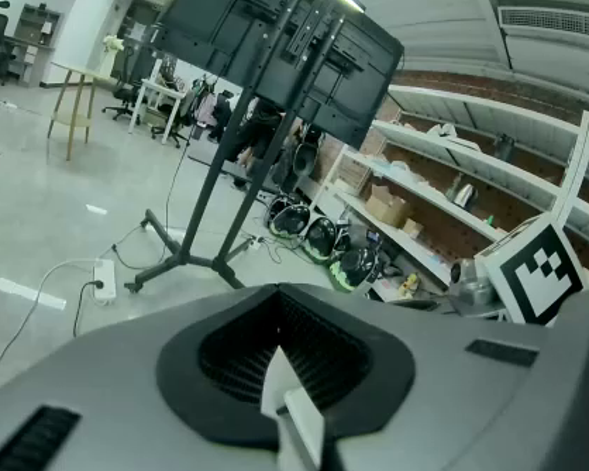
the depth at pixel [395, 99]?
About 212.1 centimetres from the camera.
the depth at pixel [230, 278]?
About 113.4 centimetres from the camera.
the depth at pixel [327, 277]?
About 190.9 centimetres from the camera.
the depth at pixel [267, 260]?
About 167.2 centimetres from the camera.
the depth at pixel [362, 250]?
About 175.8 centimetres from the camera.
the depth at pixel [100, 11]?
About 165.6 centimetres from the camera.
